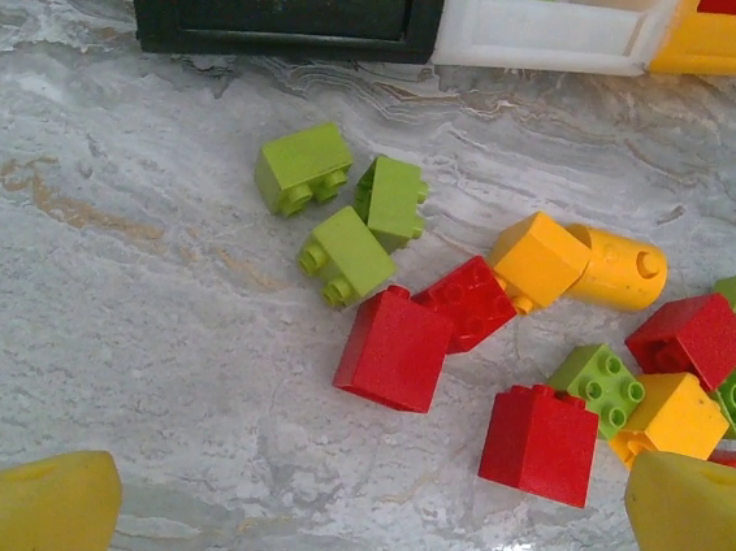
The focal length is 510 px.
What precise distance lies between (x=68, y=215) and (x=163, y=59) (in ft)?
0.261

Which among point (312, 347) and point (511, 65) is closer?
point (312, 347)

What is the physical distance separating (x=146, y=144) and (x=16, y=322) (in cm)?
8.5

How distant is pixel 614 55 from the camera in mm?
254

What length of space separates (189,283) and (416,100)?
0.462 feet

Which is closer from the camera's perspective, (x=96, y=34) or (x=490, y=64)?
(x=96, y=34)

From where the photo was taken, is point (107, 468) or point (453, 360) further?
point (453, 360)

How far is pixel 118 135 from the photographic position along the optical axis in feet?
0.685

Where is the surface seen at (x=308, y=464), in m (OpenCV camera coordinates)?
(-0.024, 0.076, 0.203)

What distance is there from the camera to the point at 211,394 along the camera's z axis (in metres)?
0.198

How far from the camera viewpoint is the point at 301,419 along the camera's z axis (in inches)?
8.09

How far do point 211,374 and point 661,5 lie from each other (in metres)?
0.266

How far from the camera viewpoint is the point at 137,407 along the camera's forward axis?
0.620ft

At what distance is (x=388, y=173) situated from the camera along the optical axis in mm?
206

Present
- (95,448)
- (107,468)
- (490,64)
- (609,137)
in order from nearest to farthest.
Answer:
(107,468), (95,448), (490,64), (609,137)

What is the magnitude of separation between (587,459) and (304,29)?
8.17 inches

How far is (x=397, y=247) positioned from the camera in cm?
21.5

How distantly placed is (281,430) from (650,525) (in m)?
0.145

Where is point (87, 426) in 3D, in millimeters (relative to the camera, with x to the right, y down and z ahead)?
(-102, 55, 183)

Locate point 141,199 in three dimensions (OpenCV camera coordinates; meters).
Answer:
(-0.092, -0.031, 0.206)

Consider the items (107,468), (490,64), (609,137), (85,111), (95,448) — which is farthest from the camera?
(609,137)

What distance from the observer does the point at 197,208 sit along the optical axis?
212 mm

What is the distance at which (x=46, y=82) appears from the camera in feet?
0.672
